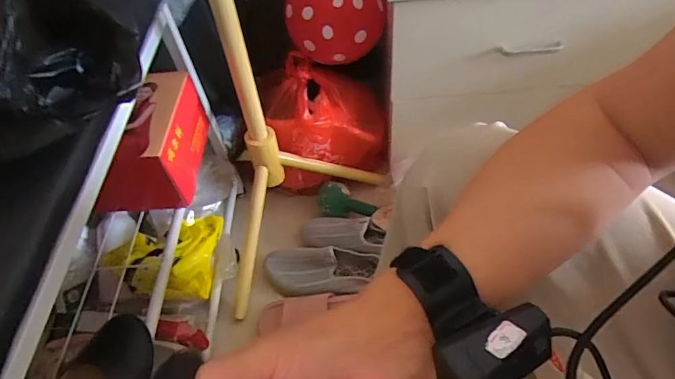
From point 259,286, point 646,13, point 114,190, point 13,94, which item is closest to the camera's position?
point 13,94

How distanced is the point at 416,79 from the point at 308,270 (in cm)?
40.6

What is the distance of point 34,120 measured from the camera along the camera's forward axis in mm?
379

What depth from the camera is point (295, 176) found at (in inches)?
36.18

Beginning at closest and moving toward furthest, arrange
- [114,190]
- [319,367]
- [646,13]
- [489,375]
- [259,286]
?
1. [489,375]
2. [319,367]
3. [114,190]
4. [646,13]
5. [259,286]

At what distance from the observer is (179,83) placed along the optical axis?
2.244ft

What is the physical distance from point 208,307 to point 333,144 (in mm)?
393

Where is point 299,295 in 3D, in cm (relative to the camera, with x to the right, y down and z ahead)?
(-7.2, 19.8, 81.6)

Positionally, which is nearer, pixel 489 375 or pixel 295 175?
pixel 489 375

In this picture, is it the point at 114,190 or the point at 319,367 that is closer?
the point at 319,367

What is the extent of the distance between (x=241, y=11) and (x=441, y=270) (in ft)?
2.611

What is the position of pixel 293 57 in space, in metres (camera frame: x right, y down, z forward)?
(-0.083, -0.248, 0.816)

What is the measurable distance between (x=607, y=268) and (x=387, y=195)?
1.966 ft

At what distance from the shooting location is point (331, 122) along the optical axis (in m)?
0.819

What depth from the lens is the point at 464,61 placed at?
0.744m

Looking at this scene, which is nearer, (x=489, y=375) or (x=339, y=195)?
(x=489, y=375)

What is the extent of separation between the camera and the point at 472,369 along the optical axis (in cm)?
22.3

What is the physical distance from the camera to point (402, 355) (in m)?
0.256

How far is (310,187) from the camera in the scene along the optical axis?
38.09 inches

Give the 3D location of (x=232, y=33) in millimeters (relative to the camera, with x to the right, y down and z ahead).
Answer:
(-149, -222, 617)

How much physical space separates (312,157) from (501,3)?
0.433 m

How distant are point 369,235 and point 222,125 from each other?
1.204 feet

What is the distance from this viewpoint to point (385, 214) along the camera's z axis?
2.906 ft
